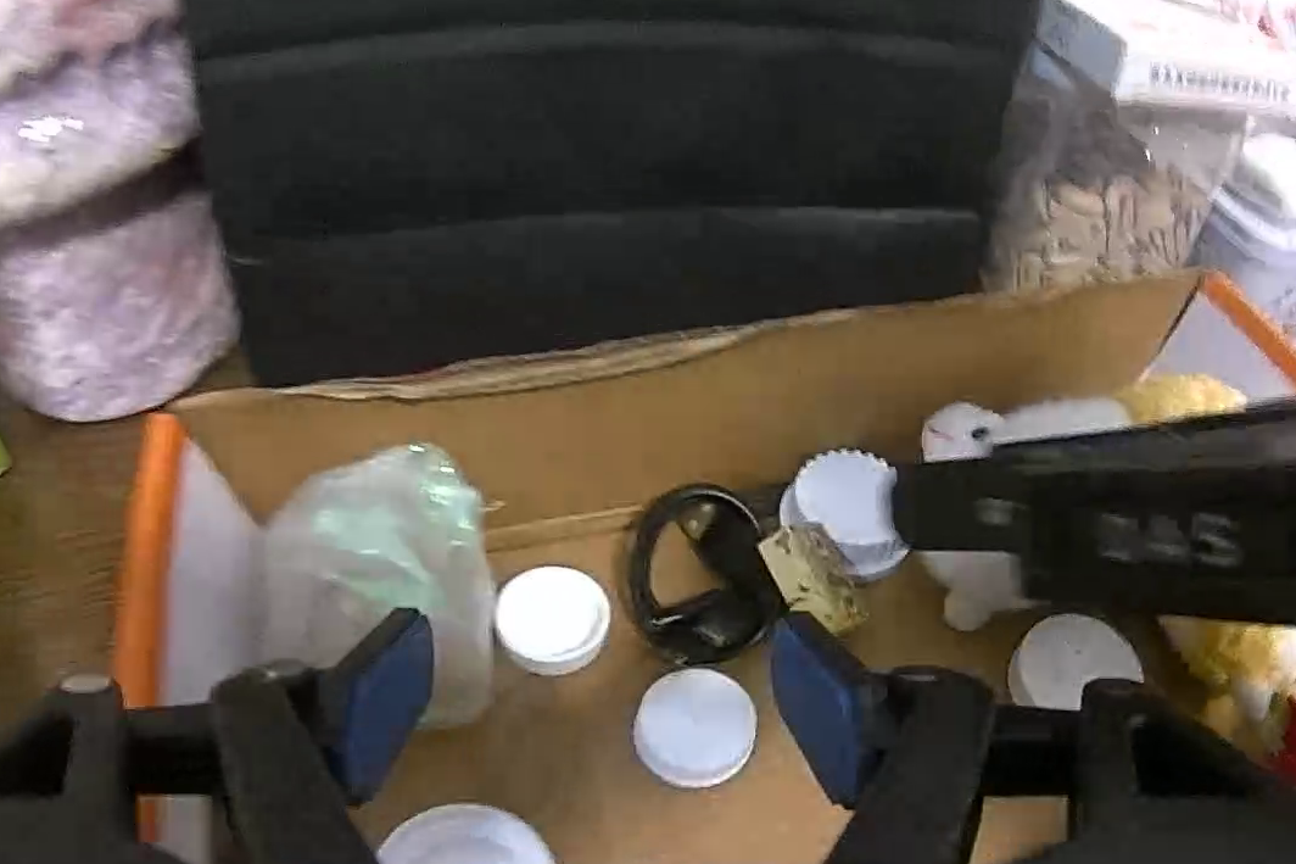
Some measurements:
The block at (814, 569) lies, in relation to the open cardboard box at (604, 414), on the right side of it in the image.
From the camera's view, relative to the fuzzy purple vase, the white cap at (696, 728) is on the right.
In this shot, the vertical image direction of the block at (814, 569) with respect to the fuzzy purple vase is down.
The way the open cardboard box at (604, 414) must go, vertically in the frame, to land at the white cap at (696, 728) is down.
